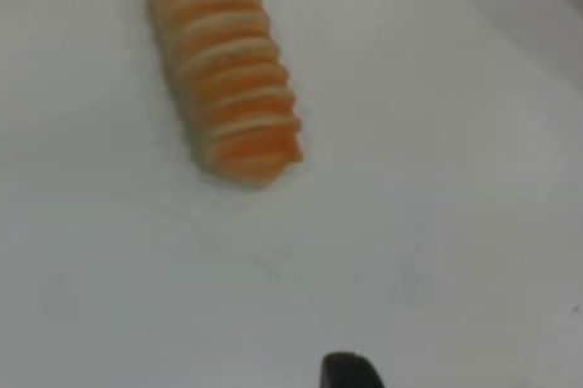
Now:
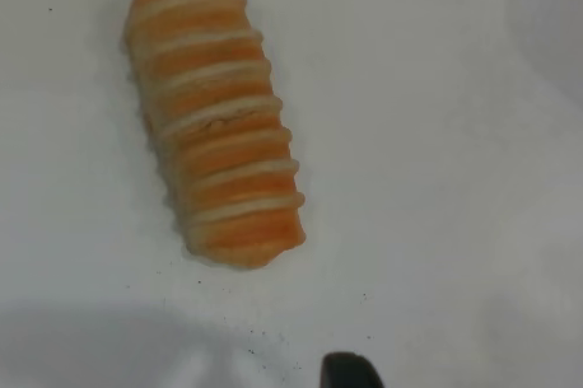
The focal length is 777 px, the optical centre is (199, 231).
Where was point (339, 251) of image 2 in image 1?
[331, 177]
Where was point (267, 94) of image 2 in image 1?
[267, 38]
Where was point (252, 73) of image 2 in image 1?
[254, 22]
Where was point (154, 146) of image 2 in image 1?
[172, 94]
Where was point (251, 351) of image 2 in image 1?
[259, 257]
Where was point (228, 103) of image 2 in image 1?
[233, 43]
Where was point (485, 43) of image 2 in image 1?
[446, 14]
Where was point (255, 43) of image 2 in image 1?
[255, 1]
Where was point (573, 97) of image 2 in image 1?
[523, 55]
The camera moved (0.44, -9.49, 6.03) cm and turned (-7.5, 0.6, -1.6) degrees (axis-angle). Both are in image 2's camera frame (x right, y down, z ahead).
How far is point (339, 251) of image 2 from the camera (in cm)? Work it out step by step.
Match in image 1: (331, 177)
Lens distortion: small
Corrected for the turn = (331, 177) rotated by (7.5, -0.6, 1.6) degrees = (328, 77)
Disparity in y = 77 - 251 = -174 px
Pixels from centre = 77 - 231 = -154 px
Depth = (focal length × move down - pixels from centre × move ahead) / disparity = (777 × (-9.49) - (-154) × 6.03) / (-174) = (-7373.73 - (-928.62)) / (-174) = -6445.11 / (-174) = 37.0 cm
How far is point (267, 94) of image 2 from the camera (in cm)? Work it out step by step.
Match in image 1: (267, 38)
Lens distortion: small
Corrected for the turn = (267, 38) rotated by (7.5, -0.6, 1.6) degrees = (269, -72)
Disparity in y = -72 - 94 = -166 px
Pixels from centre = -72 - 231 = -303 px
Depth = (focal length × move down - pixels from centre × move ahead) / disparity = (777 × (-9.49) - (-303) × 6.03) / (-166) = (-7373.73 - (-1827.09)) / (-166) = -5546.64 / (-166) = 33.4 cm
